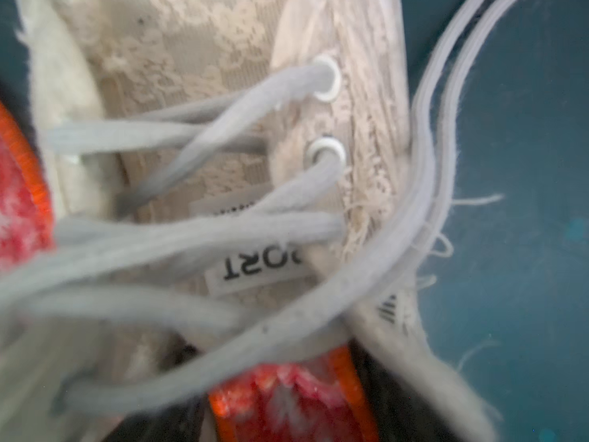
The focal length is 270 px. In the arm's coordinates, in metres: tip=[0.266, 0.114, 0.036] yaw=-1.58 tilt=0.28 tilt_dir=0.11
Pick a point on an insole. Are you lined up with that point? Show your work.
Insole: at (287, 402)
Going straight down, the gripper lands at: (282, 352)
Error right in the picture: about 0.002 m
Error up in the picture: about -0.003 m
Picture right, in the arm's axes = (cos(yaw), sin(yaw)) = (cos(-1.58), sin(-1.58)) = (-0.009, -1.000)
Picture up, in the arm's axes = (-sin(yaw), cos(yaw)) = (1.000, -0.009)
Move = error right * picture right + error up * picture up = 0.002 * (-0.009, -1.000) + (-0.003) * (1.000, -0.009) = (-0.003, -0.002) m
Target = tip + move = (0.266, 0.114) + (-0.003, -0.002) = (0.263, 0.112) m
Length of the move = sqrt((-0.003)^2 + (-0.002)^2) = 0.004 m
Lined up (within 0.02 m)? 0.004 < 0.02, so yes
